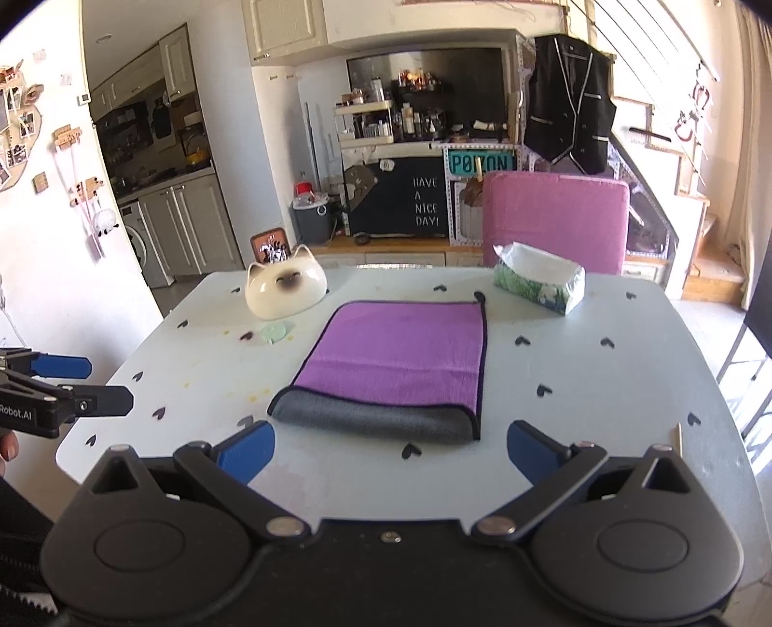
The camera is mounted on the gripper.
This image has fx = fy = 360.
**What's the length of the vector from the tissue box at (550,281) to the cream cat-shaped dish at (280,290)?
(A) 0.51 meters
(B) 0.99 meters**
(A) 0.51 meters

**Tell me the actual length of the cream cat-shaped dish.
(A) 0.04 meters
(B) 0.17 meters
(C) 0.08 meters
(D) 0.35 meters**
(B) 0.17 meters

